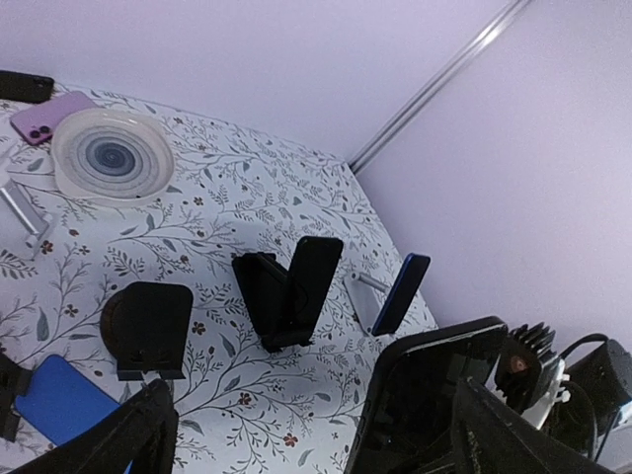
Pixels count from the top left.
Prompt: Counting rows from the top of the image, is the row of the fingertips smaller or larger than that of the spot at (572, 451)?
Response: Smaller

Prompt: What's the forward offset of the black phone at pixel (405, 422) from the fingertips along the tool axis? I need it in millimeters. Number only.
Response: 22

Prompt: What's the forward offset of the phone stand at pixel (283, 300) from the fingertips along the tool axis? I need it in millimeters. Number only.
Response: 241

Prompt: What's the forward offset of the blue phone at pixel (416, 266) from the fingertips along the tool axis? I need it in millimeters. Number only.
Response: 373

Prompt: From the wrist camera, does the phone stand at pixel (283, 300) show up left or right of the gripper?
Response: left

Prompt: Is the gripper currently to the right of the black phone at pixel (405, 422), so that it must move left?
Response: No

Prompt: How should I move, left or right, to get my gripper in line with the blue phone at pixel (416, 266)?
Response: right

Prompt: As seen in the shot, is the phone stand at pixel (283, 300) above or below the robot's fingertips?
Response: Above

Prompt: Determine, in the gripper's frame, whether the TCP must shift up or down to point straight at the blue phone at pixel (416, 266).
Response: down

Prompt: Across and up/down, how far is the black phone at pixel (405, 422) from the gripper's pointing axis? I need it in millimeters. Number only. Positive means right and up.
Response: (43, -51)

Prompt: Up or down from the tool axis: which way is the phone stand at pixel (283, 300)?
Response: down

